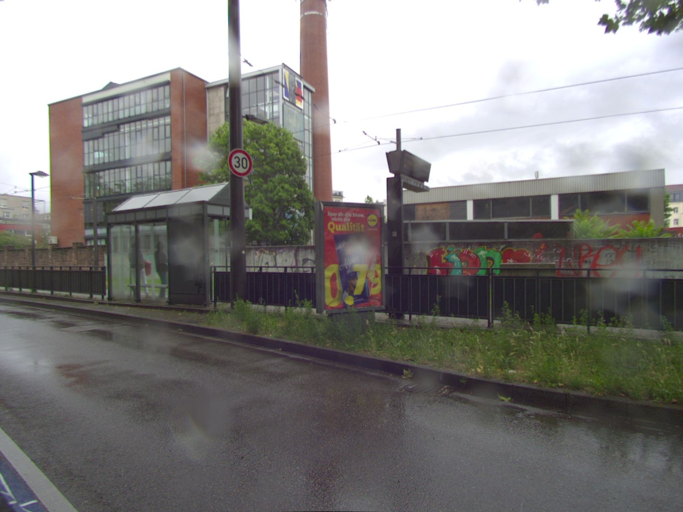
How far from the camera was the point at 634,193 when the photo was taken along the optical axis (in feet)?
76.4

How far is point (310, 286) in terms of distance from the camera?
29.2ft

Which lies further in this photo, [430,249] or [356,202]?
[430,249]

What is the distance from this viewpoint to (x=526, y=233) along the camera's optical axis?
21912 mm

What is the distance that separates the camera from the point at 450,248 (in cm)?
1707

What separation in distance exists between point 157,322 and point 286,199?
2273 cm

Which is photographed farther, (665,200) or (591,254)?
(665,200)

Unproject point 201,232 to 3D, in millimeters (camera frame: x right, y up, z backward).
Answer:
(-3447, 565, -10369)

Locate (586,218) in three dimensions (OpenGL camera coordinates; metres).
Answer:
(9.88, 1.49, -17.41)

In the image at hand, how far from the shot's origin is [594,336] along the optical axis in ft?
20.7

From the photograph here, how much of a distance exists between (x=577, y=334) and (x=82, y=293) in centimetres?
1365

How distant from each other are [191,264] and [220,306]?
2.39 m

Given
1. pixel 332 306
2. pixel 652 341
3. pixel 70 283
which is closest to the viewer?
pixel 652 341

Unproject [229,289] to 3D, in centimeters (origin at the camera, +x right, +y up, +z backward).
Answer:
(-261, -75, -982)

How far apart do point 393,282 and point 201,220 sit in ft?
17.2

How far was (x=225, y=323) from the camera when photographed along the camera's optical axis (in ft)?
28.1

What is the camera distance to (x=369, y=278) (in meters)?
7.53

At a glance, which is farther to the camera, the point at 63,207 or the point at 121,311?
the point at 63,207

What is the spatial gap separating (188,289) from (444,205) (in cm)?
1649

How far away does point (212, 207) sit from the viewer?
10649 millimetres

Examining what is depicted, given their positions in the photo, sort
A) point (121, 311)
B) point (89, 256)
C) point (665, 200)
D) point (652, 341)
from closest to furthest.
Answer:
1. point (652, 341)
2. point (121, 311)
3. point (665, 200)
4. point (89, 256)

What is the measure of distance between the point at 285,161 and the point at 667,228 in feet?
57.1

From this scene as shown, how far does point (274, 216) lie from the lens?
35.6m
